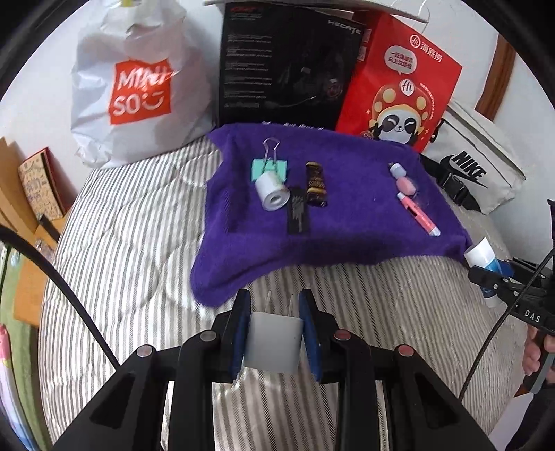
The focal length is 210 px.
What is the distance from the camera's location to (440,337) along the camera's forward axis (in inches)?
6.60

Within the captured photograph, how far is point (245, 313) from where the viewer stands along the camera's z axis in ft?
0.33

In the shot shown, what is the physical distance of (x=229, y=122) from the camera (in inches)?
11.93

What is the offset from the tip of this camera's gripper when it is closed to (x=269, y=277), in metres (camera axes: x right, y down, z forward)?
(-0.004, -0.002, 0.061)

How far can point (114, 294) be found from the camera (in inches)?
6.18

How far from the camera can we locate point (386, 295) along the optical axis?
0.19 meters

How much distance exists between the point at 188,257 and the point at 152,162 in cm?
18.1

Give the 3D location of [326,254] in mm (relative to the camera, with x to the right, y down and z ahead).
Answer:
(48, 12, 189)

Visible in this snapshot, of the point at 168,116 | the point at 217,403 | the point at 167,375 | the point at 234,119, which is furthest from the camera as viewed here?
the point at 234,119

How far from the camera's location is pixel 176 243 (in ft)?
0.65

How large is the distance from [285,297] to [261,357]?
93mm

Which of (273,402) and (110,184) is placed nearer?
(273,402)

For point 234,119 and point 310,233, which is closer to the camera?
point 310,233

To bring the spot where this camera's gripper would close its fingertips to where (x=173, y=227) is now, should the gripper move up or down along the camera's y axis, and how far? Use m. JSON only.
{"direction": "up", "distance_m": 0.050}

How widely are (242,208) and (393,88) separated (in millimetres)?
331

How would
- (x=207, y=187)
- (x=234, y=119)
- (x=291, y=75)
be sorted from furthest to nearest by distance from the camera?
1. (x=234, y=119)
2. (x=291, y=75)
3. (x=207, y=187)

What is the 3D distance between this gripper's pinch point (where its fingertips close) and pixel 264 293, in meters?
0.05

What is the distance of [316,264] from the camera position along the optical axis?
20.1 centimetres

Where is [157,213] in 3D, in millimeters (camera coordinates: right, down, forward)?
(-133, -32, 217)

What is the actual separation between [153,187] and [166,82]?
13.5 centimetres

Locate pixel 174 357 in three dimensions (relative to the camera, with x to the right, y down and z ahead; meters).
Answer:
(-0.040, 0.047, 0.070)

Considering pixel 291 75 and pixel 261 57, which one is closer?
pixel 261 57

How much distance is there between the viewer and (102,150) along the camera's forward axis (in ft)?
0.71

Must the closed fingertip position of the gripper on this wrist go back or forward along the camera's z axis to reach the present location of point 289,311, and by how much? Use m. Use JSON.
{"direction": "forward", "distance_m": 0.045}

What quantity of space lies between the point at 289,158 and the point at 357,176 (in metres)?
0.10

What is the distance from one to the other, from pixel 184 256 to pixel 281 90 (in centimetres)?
27.8

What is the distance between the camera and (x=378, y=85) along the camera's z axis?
0.25 meters
